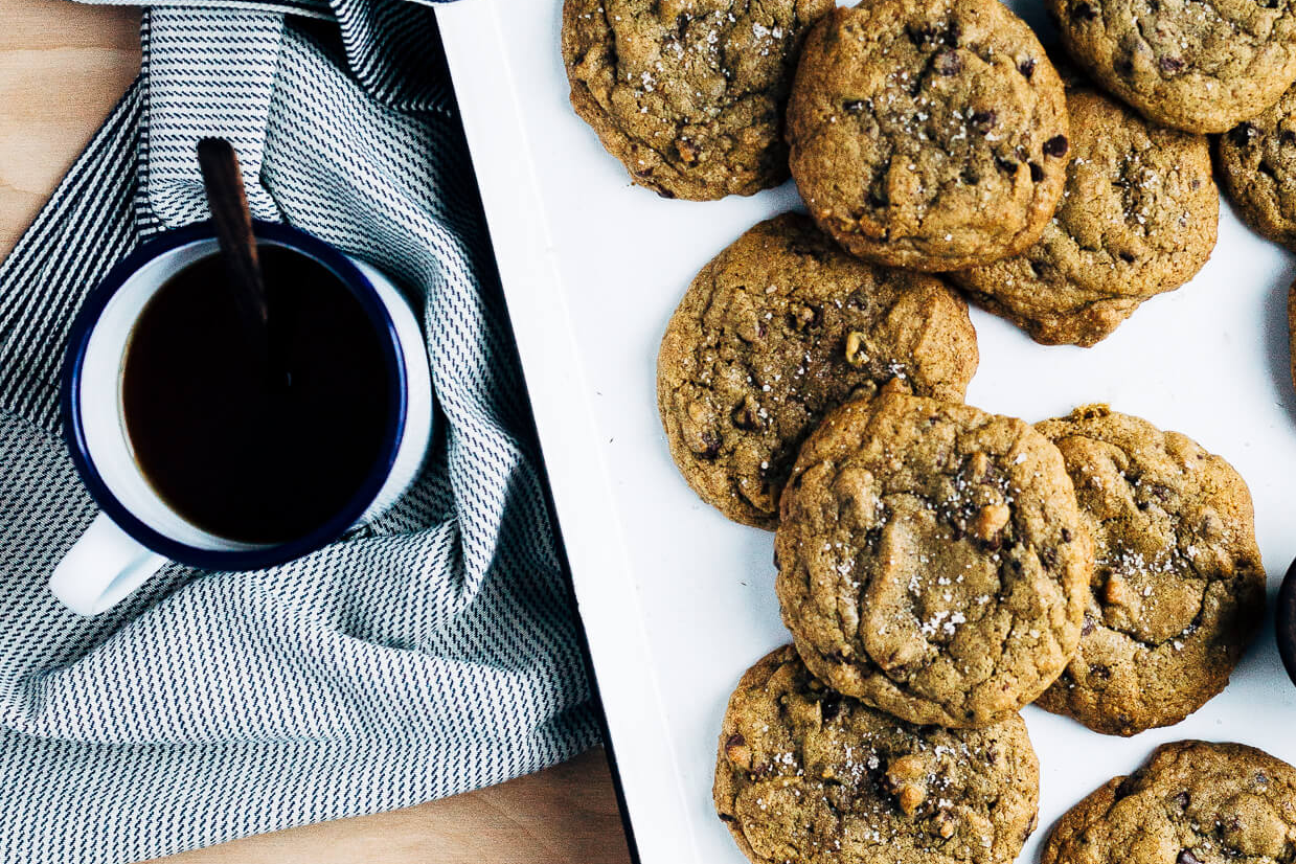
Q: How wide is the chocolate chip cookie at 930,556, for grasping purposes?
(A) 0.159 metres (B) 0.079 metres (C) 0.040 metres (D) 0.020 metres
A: B
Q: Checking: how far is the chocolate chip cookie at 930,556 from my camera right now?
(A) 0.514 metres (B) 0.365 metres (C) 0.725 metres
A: A
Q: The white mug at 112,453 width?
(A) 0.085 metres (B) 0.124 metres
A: A
